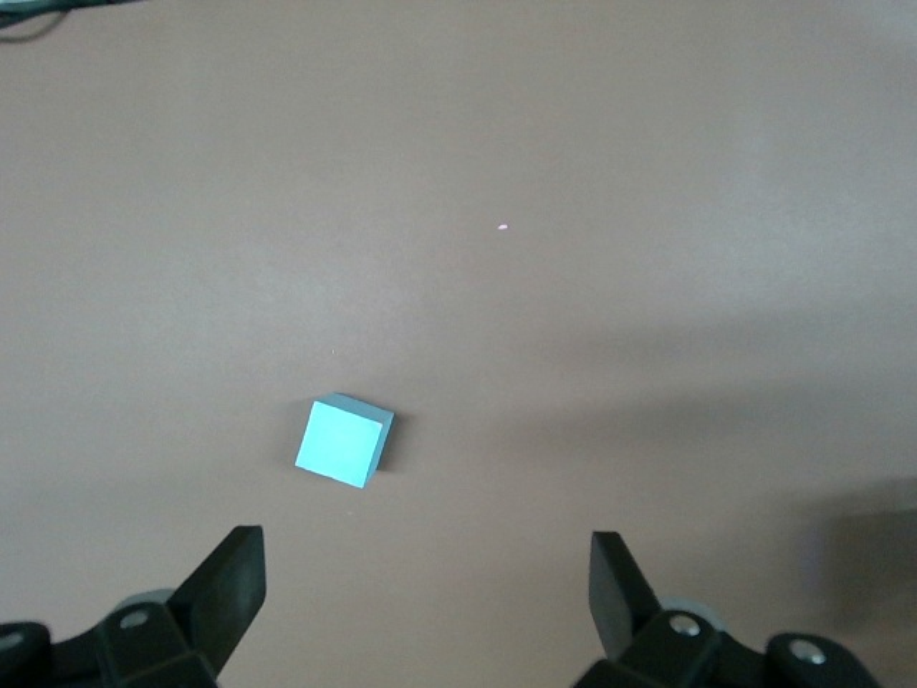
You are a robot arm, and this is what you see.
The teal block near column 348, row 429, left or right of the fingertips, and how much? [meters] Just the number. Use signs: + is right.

-0.087

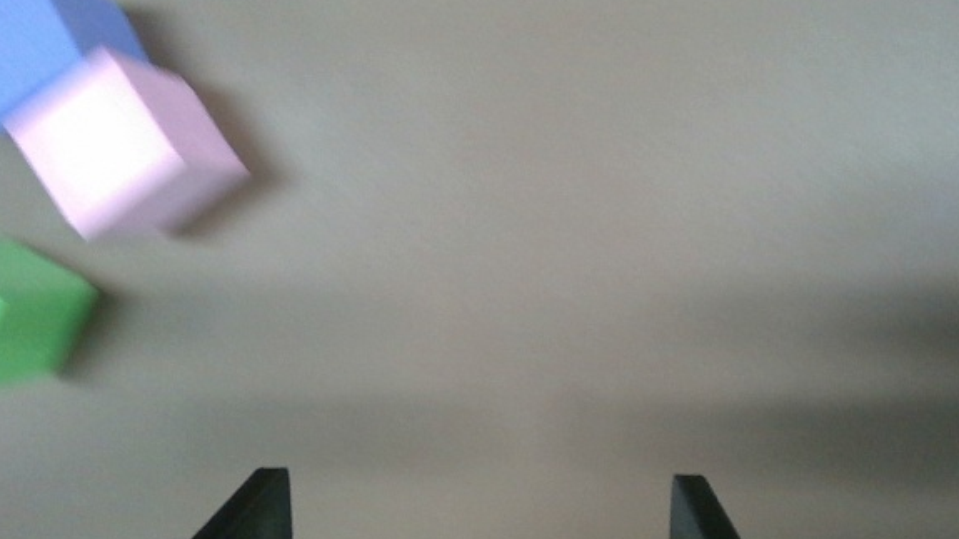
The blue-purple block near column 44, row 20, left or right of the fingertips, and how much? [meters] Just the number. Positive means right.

-0.209

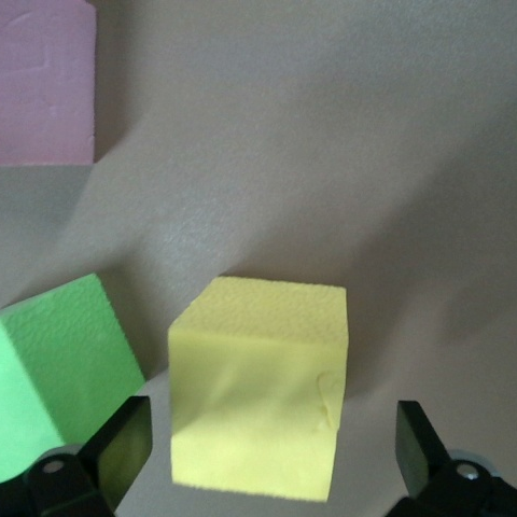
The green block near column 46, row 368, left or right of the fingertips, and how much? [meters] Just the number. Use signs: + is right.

-0.085

